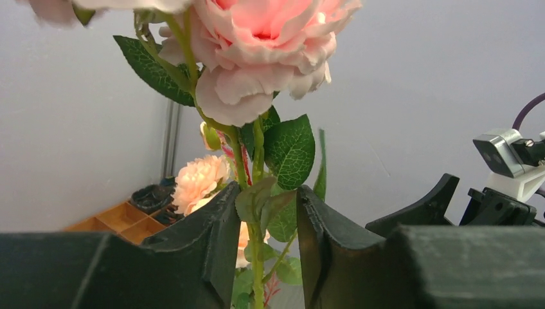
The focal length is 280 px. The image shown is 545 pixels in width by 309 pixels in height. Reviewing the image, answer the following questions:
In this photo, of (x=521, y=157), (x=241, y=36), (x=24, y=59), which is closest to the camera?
(x=241, y=36)

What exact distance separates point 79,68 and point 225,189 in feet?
1.783

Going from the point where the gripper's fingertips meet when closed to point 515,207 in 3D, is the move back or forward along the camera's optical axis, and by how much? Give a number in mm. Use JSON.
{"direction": "forward", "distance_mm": 62}

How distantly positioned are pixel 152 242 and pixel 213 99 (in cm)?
6.0

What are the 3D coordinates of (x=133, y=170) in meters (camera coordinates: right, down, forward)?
(-0.371, 0.037, 0.738)

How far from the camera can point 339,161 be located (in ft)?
2.191

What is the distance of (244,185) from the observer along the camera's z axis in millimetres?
146

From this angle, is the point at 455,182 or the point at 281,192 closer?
the point at 281,192

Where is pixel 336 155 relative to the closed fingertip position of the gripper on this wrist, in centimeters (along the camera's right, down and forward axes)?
(15.6, -2.0, 51.6)

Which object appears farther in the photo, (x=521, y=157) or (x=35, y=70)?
(x=35, y=70)

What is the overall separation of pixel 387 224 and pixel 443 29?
17.03 inches

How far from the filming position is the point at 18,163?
18.65 inches

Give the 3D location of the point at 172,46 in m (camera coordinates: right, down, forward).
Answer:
(-0.040, -0.044, 0.110)

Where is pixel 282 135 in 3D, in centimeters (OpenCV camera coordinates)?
(0.5, -1.0, 13.7)

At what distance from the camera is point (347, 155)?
0.657 m

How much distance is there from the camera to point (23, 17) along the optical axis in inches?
16.31

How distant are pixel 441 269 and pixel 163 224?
0.724 metres

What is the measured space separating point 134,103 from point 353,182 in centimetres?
55.8

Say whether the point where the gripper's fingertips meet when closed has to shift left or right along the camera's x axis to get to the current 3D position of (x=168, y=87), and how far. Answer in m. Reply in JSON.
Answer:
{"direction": "left", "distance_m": 0.047}

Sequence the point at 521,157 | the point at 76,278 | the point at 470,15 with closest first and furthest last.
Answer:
the point at 76,278 → the point at 521,157 → the point at 470,15

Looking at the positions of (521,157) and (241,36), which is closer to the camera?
(241,36)

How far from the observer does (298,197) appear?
130 millimetres

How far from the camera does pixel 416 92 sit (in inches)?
22.60

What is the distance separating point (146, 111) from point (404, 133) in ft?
2.036

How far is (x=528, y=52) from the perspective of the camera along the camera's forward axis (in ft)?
1.651

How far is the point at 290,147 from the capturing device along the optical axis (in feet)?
0.448

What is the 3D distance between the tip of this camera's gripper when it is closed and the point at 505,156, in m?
0.236
